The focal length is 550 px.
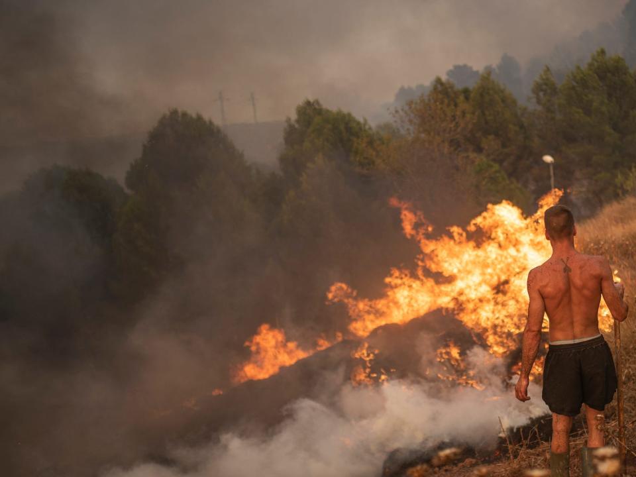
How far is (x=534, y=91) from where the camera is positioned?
31.1m

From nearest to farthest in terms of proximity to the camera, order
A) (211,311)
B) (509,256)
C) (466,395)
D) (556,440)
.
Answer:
(556,440), (466,395), (509,256), (211,311)

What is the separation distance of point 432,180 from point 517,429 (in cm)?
1915

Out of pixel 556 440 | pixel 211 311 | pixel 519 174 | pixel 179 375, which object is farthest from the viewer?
pixel 519 174

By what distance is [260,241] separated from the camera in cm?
2516

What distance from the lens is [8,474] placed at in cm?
1450

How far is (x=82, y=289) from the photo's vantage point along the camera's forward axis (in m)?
25.3

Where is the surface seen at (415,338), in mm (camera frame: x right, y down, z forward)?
(2020, 2061, 11328)

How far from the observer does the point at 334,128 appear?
96.7ft

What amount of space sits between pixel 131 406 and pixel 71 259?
36.4 feet

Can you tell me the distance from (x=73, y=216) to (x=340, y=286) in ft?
46.4

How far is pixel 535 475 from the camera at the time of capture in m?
5.11

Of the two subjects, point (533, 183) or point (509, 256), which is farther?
point (533, 183)

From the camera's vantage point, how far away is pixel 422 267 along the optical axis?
23453 millimetres

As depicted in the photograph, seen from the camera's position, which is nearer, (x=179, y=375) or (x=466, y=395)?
(x=466, y=395)

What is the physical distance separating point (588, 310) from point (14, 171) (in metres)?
37.4

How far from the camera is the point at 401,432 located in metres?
8.95

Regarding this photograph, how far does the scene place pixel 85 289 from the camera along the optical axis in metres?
25.3

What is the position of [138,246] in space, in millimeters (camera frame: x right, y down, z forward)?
(-7990, 340, 24438)

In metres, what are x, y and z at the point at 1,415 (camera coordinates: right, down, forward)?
(-10.51, 5.86, 18.20)

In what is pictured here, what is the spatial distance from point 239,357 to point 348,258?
21.1 ft

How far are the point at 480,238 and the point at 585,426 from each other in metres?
13.9

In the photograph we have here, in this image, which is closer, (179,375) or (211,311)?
(179,375)
